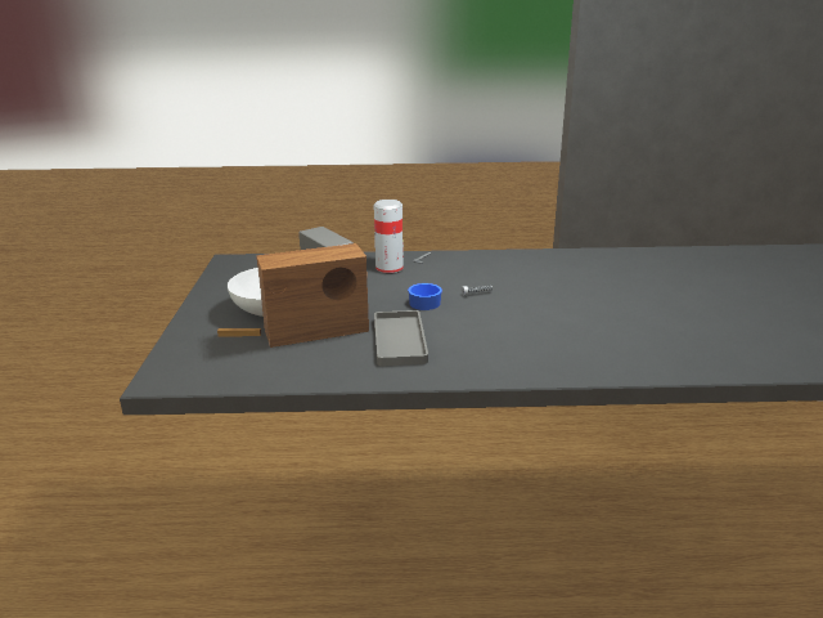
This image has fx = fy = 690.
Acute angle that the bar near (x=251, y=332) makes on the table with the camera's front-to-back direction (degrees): 90 deg
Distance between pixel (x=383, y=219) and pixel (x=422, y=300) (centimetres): 19.6 centimeters
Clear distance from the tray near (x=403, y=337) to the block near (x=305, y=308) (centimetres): 0.9 centimeters
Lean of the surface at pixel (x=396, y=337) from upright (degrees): 90 deg
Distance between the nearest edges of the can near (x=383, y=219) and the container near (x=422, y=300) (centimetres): 11.6 centimeters
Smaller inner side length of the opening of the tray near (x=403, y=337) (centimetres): 6.8 centimeters
